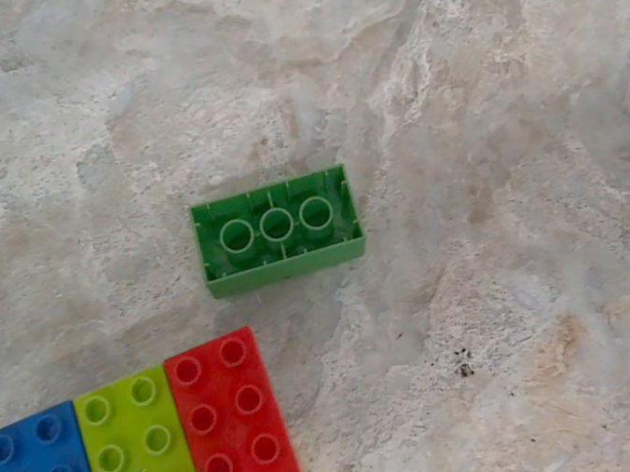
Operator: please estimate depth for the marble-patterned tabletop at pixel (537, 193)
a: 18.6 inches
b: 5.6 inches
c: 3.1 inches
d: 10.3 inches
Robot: d
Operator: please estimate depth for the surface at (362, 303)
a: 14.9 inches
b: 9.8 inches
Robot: b
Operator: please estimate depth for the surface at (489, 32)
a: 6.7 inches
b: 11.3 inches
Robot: b
